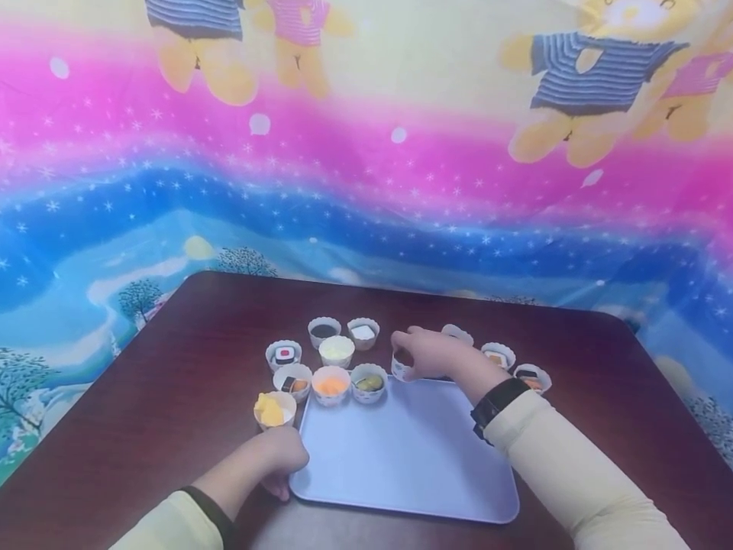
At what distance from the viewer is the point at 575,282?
2.578 feet

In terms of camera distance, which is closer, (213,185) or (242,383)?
(242,383)

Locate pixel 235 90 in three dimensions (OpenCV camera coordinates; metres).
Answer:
(-0.212, -0.332, 0.582)

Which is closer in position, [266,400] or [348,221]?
[266,400]

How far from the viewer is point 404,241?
2.319ft

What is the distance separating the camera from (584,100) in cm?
52.3

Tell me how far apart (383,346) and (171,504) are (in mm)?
442

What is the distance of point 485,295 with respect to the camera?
0.828 metres

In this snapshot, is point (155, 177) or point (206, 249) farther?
point (206, 249)

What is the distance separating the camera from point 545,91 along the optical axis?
0.521 meters

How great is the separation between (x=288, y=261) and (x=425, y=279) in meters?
0.313

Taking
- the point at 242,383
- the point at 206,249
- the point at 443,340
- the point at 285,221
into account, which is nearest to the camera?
the point at 443,340

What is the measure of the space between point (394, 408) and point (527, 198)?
18.69 inches

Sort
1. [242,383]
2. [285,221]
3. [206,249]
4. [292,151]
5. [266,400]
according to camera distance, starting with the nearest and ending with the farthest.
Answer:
1. [266,400]
2. [242,383]
3. [292,151]
4. [285,221]
5. [206,249]

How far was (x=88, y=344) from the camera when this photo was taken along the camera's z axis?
1.797 feet

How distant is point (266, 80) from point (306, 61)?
3.56 inches

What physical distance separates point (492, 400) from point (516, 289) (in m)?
0.463

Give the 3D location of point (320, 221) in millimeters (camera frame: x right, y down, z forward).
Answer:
(-95, -122, 741)

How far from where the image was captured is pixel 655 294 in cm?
80.4

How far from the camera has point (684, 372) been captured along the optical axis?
0.683 m

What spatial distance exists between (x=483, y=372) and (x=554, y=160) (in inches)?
16.47

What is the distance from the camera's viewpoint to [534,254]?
2.449ft

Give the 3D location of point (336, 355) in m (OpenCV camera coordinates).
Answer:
(-0.053, 0.155, 0.625)
